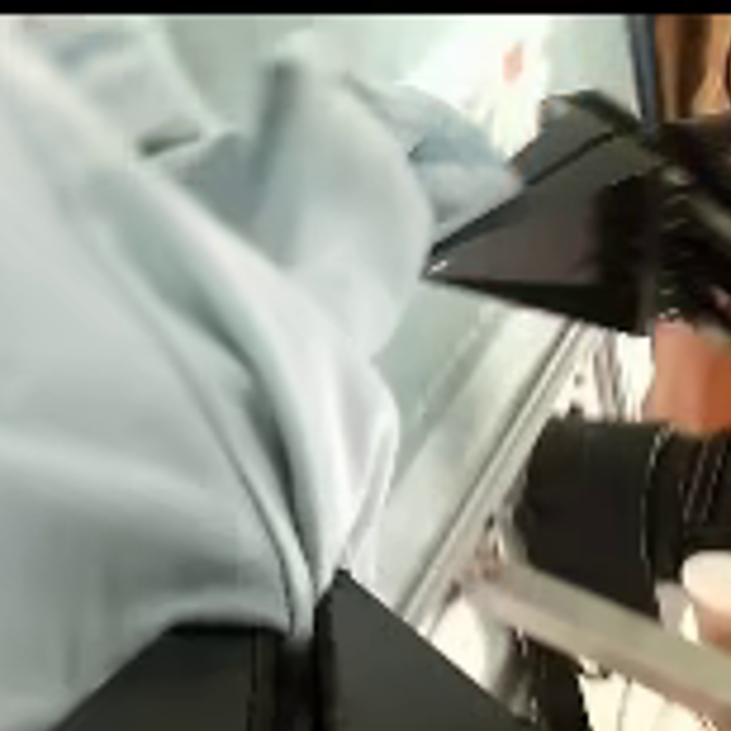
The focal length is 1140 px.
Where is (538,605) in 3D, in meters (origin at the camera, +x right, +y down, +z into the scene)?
(0.092, 0.127, 0.602)

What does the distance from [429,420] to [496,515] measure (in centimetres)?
9.2

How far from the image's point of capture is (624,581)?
631 millimetres

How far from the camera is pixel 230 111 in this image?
17.01 inches

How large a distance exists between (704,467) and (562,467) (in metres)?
0.089

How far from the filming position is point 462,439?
62.2 centimetres

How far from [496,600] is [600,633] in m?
0.063

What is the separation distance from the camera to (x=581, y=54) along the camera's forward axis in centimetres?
74.8

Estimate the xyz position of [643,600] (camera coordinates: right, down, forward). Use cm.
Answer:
(15.1, 12.8, 62.1)

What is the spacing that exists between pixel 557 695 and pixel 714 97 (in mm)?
568

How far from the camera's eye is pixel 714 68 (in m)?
0.999

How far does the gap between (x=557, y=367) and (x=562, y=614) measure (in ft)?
0.610

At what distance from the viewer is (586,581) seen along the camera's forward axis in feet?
2.117

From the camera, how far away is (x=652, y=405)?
2.934ft

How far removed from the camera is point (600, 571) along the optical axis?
642 millimetres

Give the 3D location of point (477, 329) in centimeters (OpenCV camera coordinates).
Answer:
(6.1, -1.9, 63.4)

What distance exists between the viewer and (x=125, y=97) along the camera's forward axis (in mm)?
371

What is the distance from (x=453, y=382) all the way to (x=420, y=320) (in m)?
0.049
